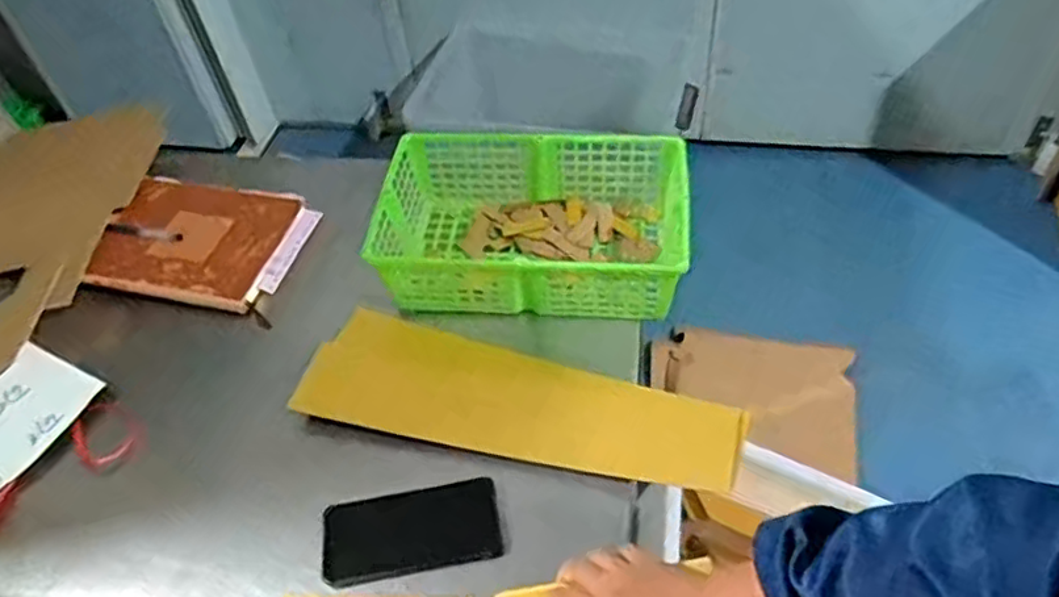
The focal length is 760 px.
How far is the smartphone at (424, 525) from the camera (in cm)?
68.9
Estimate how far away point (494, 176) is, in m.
0.82
